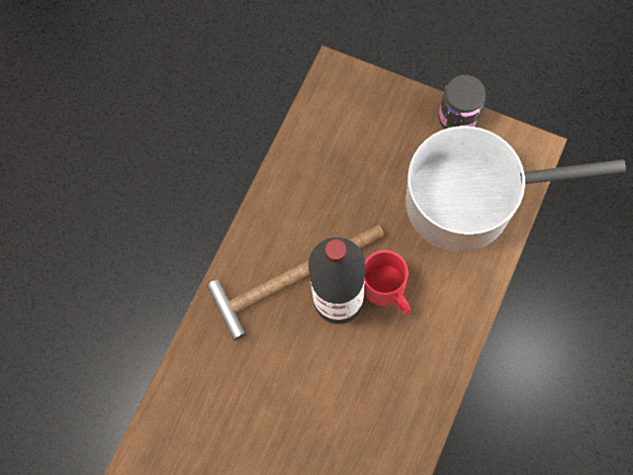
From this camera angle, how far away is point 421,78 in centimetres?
242.7

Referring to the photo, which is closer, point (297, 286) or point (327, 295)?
point (327, 295)

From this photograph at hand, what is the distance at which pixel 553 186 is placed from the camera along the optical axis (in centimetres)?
231.3

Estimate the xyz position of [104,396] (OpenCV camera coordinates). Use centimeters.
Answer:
(-54.2, 40.5, 218.5)

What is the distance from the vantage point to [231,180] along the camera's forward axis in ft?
7.722

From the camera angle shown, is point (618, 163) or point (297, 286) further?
point (297, 286)

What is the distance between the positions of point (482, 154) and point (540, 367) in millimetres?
798

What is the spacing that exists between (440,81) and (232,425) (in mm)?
1313

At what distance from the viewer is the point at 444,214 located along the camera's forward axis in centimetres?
157.5

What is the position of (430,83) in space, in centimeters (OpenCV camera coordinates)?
(32.3, -43.5, 242.2)

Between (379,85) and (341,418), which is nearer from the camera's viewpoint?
(341,418)

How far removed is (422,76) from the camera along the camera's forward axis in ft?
7.970

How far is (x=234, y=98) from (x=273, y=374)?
3.731 feet

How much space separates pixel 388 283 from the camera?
153.9 centimetres

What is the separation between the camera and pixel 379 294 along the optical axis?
1458 millimetres

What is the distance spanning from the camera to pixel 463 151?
1.598 meters

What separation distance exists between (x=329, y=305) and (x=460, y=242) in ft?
0.897

